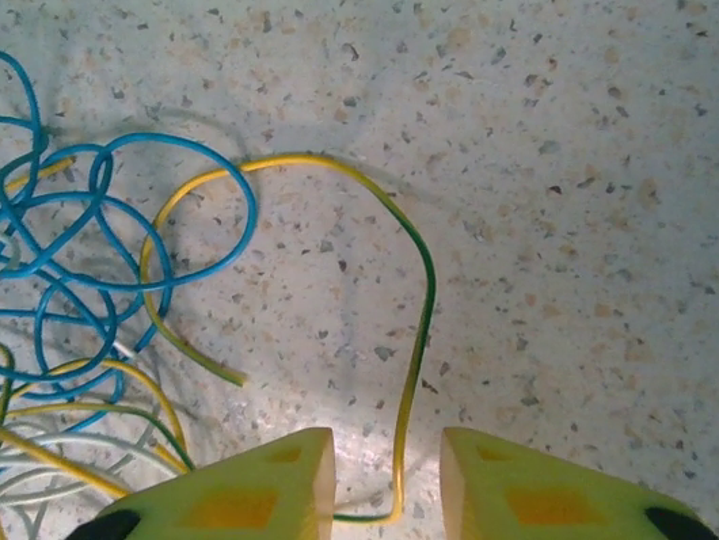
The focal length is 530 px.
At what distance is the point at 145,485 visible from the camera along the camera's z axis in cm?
14.5

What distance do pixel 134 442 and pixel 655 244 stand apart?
13.4 cm

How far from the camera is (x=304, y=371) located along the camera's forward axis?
4.88 inches

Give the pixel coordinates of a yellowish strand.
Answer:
(425, 320)

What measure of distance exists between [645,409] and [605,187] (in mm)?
43

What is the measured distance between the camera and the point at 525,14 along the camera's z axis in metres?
0.099

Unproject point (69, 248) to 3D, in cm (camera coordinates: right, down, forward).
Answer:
(-7.8, -0.6, 14.6)

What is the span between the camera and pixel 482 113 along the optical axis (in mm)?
104

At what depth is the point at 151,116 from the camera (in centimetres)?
13.2

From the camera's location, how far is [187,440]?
138mm

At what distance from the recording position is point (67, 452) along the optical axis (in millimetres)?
154

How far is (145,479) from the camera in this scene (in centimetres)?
14.4

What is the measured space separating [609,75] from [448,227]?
0.041 m

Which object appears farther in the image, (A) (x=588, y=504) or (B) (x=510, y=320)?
(B) (x=510, y=320)

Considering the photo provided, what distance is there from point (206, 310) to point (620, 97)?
4.01 inches

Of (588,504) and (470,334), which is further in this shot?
(470,334)

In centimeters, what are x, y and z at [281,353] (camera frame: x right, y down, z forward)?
(-1.8, 1.9, 12.5)

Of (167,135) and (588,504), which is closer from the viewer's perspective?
(588,504)
